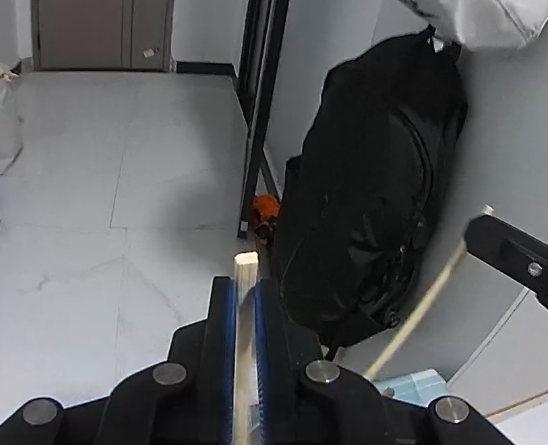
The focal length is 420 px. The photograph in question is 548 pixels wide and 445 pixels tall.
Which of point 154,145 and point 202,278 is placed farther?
point 154,145

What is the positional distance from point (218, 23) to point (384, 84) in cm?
202.0

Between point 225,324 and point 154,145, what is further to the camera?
point 154,145

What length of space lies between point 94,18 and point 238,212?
5.107ft

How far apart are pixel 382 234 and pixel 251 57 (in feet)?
5.954

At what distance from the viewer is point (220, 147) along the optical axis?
1.673 metres

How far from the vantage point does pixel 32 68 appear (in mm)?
2041

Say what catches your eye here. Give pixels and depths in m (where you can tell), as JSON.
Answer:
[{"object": "pale wooden chopstick", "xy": [242, 358]}, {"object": "black backpack", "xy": [364, 190], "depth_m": 0.485}]

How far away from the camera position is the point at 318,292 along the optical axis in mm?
593

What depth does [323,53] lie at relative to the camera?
97.1 cm

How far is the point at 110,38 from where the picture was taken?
2081 mm

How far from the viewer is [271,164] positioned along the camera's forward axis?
146.4 cm

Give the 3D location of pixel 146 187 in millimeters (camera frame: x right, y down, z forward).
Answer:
(-436, -116, 1376)

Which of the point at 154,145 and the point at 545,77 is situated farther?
the point at 154,145

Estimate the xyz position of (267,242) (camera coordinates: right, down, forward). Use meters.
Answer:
(-0.017, 0.058, 1.209)

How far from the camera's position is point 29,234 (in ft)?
3.565

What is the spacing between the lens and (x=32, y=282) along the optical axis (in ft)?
3.151

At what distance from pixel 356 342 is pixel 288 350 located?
56.8 centimetres
